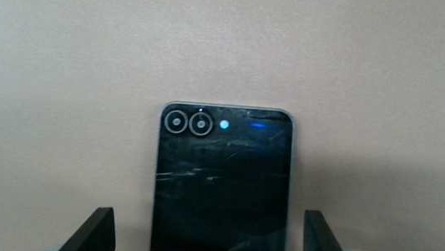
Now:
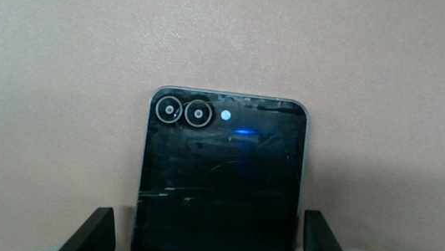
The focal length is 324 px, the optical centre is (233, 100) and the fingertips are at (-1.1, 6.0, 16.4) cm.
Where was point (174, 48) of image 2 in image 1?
[179, 67]
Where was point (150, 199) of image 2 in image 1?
[164, 197]
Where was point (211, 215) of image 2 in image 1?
[216, 209]
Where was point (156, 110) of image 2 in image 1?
[165, 122]
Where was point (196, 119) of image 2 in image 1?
[199, 128]
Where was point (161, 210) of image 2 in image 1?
[174, 206]
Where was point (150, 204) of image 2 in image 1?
[164, 201]
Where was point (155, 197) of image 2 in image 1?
[168, 196]
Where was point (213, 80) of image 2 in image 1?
[213, 94]
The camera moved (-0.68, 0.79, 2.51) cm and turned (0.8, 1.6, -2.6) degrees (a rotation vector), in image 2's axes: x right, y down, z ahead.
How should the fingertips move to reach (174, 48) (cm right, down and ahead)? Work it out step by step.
Match in image 1: (179, 67)
Lens distortion: small
Corrected for the turn = (179, 67) rotated by (-0.8, -1.6, 2.6) degrees = (171, 69)
Shift in y = 69 - 48 = 21 px
Pixels from centre = 69 - 100 = -31 px
Depth = (focal length * move down - pixels from centre * move ahead) / shift = (324 * 0.79 - (-31) * 2.51) / 21 = (255.96 - (-77.81)) / 21 = 333.77 / 21 = 15.9 cm
Right of the camera = (x - centre x) * depth / focal length = (174 - 233) * 15.9 / 324 = -2.9 cm
Down from the camera = (y - centre y) * depth / focal length = (48 - 100) * 15.9 / 324 = -2.6 cm
From the fingertips = (right, down, depth) - fingertips = (-2.9, -2.6, 15.9) - (-1.1, 6.0, 16.4) = (-1.8, -8.6, -0.5) cm
Between the fingers? no
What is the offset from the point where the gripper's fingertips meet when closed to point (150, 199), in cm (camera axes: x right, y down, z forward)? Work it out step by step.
Match in image 1: (164, 197)
Lens distortion: small
Corrected for the turn = (164, 197) rotated by (-0.8, -1.6, 2.6) degrees = (150, 199)
Shift in x = 150 - 150 = 0 px, too small to triangulate
Estimated depth ≈ 14.5 cm
Right of the camera = (x - centre x) * depth / focal length = (150 - 233) * 14.5 / 324 = -3.7 cm
Down from the camera = (y - centre y) * depth / focal length = (199 - 100) * 14.5 / 324 = 4.4 cm
From the fingertips = (right, down, depth) - fingertips = (-3.7, 4.4, 14.5) - (-1.1, 6.0, 16.4) = (-2.6, -1.6, -1.9) cm
Between the fingers? maybe
